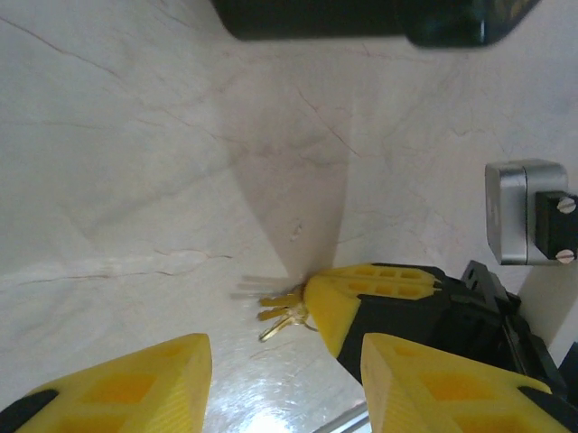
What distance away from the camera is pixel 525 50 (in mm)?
270

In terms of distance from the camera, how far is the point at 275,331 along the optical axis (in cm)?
19.5

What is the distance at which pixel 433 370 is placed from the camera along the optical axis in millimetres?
70

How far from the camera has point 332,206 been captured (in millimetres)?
189

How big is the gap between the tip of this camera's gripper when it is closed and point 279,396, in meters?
0.15

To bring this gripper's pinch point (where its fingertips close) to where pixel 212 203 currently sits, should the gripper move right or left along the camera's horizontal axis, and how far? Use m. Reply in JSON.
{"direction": "left", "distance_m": 0.029}

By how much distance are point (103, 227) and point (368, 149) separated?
0.14 m

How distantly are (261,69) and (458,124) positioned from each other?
0.556 ft

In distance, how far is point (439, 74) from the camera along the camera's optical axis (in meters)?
0.21

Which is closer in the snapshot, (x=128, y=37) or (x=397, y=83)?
(x=128, y=37)

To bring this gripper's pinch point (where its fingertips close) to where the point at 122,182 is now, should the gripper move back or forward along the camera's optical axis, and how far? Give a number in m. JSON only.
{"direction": "forward", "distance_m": 0.024}

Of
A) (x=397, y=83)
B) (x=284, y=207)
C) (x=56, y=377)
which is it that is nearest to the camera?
(x=56, y=377)

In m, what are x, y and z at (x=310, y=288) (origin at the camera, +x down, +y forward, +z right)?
(0.038, 0.190, 0.014)

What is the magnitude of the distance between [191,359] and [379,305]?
10.3cm

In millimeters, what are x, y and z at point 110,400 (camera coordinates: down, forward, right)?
(35, 67, -33)

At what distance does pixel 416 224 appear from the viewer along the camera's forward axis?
0.26 meters

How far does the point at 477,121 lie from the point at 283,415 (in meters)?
0.25

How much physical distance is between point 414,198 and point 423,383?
19.1cm

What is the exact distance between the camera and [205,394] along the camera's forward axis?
3.43 inches

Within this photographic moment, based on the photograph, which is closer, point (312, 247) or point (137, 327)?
point (137, 327)

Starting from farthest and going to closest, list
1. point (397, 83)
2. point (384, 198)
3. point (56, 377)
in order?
1. point (384, 198)
2. point (397, 83)
3. point (56, 377)

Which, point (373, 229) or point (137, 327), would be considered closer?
point (137, 327)

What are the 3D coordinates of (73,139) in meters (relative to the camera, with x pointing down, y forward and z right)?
(-0.023, 0.104, -0.062)

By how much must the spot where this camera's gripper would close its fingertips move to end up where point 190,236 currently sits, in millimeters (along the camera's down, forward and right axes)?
(-28, 47, -38)

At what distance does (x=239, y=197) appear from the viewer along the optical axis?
0.488 feet

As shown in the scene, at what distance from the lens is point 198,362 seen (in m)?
0.08

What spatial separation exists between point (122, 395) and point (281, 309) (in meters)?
0.12
